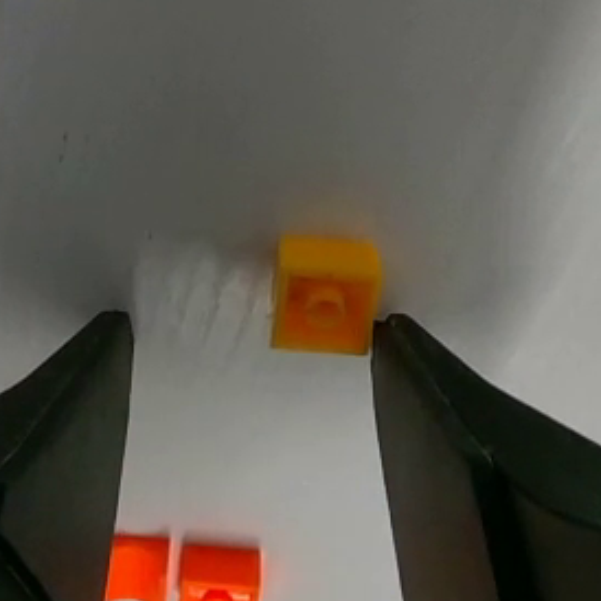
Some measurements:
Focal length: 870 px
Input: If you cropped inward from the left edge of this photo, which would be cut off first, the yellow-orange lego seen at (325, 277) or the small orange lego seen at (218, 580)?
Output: The small orange lego.
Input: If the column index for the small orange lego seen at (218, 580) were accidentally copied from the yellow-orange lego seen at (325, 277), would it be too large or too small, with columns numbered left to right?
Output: Too large.
